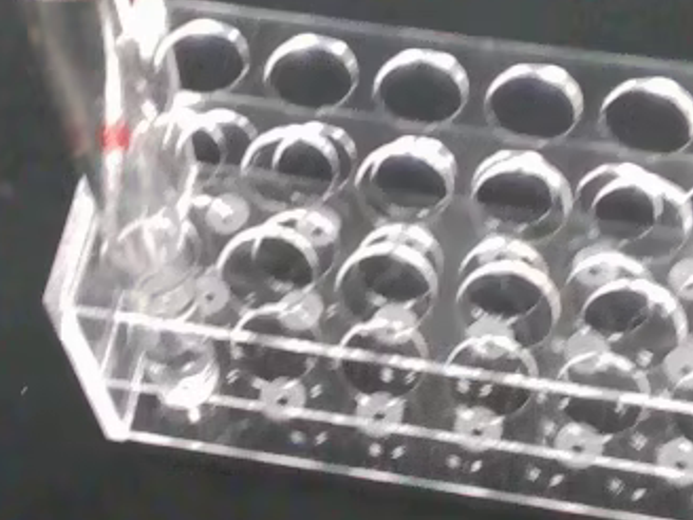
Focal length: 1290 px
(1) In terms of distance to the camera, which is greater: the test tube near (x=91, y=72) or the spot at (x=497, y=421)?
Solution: spot at (x=497, y=421)
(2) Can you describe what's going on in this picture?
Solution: A clear plastic rack with rows of round holes sits on a dark surface. A transparent tube with a small red mark stands at the rack's left end, while the other holes in view look empty. Bright reflections shine along the rack's edges and the rims of the holes.
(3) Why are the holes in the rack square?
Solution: They're actually round, not square.
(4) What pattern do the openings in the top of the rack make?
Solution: The round openings are lined up in neat rows, forming a regular grid.
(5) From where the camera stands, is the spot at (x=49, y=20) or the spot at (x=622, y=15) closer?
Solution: spot at (x=49, y=20)
